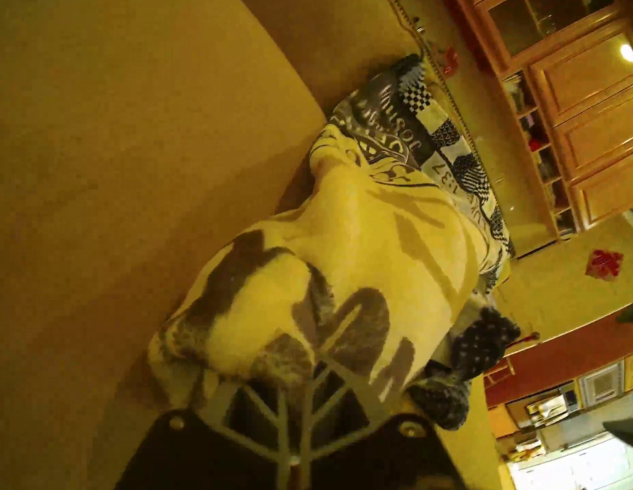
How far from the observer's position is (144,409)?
0.106 metres

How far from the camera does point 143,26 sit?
20.8cm

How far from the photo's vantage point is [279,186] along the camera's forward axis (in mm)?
288

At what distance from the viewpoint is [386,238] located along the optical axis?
171 mm

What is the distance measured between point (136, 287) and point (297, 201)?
200mm

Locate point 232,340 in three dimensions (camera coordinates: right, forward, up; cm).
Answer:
(-2.4, 9.5, -2.8)

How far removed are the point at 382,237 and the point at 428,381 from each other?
19.0 cm

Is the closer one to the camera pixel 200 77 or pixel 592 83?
pixel 200 77

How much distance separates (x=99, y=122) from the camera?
14.2 cm

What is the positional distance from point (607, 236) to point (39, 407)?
3.451m

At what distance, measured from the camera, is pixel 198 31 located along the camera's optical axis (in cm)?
27.8

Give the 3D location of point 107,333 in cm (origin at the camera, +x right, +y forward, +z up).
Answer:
(-7.3, 10.7, -3.1)

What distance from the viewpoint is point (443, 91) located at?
729mm

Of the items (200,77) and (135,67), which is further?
(200,77)

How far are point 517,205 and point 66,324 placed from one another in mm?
2976

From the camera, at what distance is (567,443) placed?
145.81 inches

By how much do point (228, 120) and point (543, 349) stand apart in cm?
379.9

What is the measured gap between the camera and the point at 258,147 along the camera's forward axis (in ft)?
0.926

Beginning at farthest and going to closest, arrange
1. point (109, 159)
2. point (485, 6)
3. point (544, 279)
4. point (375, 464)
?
point (544, 279)
point (485, 6)
point (109, 159)
point (375, 464)

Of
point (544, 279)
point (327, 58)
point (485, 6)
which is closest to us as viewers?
point (327, 58)

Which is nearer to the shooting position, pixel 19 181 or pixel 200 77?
pixel 19 181

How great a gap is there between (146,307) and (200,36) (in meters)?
0.260

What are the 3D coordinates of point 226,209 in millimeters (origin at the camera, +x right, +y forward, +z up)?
(-54, 202, 22)
